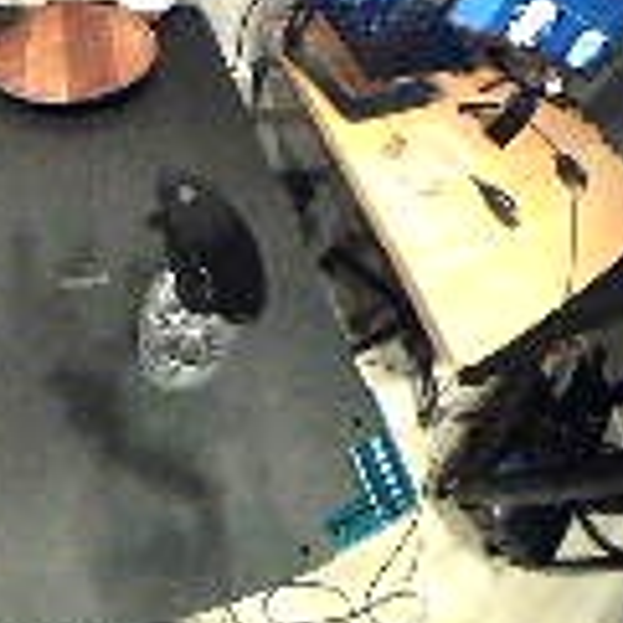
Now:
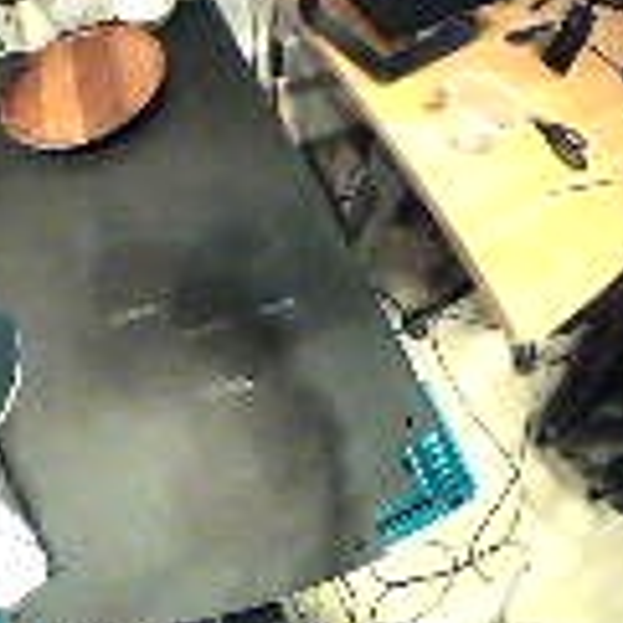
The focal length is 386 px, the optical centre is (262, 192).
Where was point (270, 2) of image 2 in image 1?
[258, 28]
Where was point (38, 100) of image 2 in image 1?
[24, 52]
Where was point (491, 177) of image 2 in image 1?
[436, 219]
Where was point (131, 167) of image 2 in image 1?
[103, 138]
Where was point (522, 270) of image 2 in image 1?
[457, 303]
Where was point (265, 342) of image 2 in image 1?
hidden
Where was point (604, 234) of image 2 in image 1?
[530, 286]
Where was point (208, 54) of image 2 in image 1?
[201, 53]
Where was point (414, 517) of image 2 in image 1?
[359, 522]
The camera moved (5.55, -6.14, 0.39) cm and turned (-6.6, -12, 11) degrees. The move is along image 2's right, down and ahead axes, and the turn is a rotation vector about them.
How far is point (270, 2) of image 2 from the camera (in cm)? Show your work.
Same point in image 1: (258, 28)
Lens distortion: too large to triangulate
Estimated depth ≈ 82.7 cm
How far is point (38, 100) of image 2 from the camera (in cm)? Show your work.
Same point in image 1: (24, 52)
Lens distortion: too large to triangulate
Estimated depth ≈ 51.9 cm
